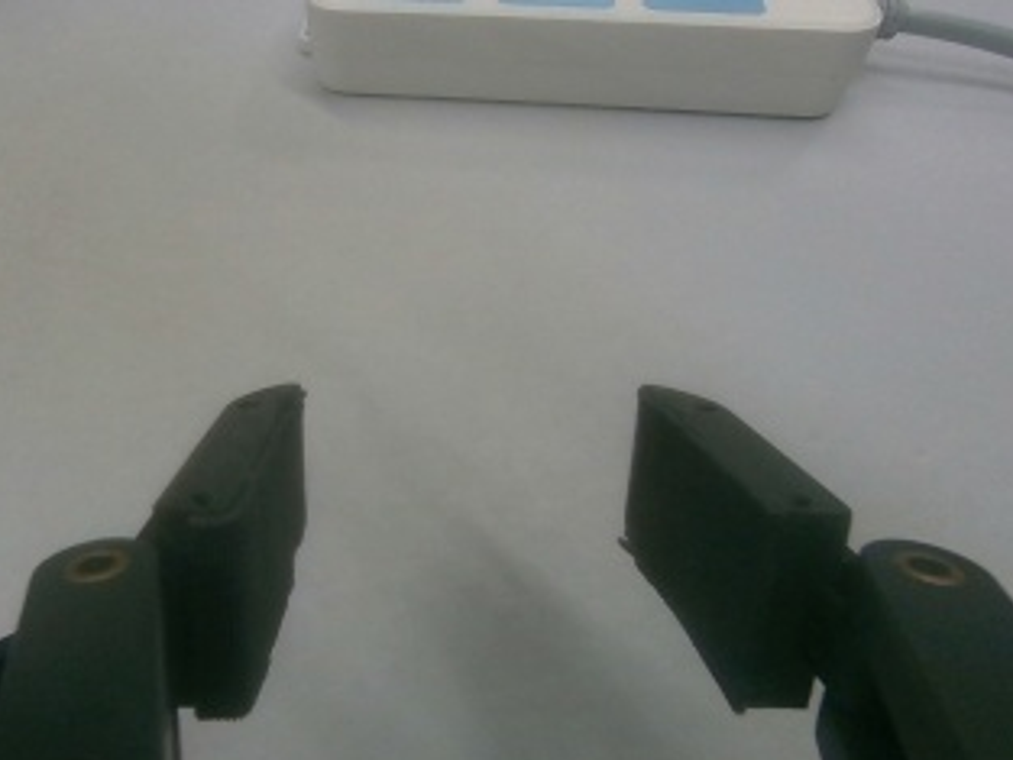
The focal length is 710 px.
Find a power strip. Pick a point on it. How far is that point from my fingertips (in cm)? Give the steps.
Where the fingertips would meet: at (462, 428), depth ~ 11.2 cm
Power strip: at (597, 50), depth ~ 20.5 cm
Ahead = object depth - fingertip depth = 20.5 - 11.2 = 9.3 cm
Right of the fingertips ~ 4.7 cm
Down from the fingertips ~ -10.5 cm
Total distance = sqrt(ahead**2 + right**2 + down**2) = sqrt(9.3**2 + 4.7**2 + (-10.5)**2) = 14.8 cm
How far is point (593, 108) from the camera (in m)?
0.22
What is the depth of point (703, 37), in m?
0.20
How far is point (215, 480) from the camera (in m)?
0.07
